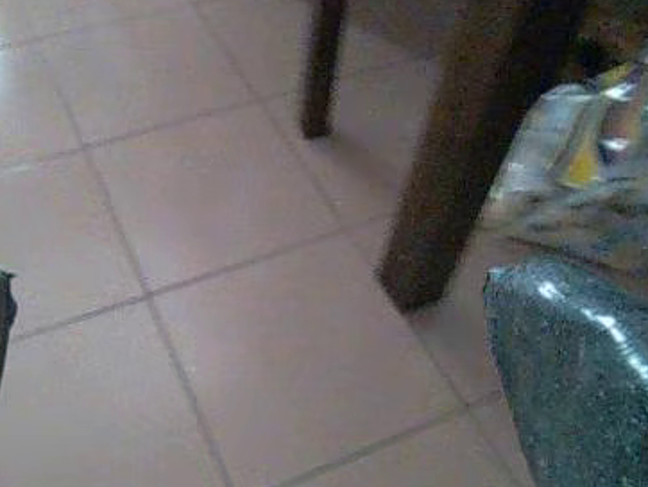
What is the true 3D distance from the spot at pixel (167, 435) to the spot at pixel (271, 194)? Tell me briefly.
Just about 37.6 cm.
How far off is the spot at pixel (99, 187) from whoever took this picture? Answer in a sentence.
It's about 99.2 cm away.
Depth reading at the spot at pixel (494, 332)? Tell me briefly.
10.7 cm.
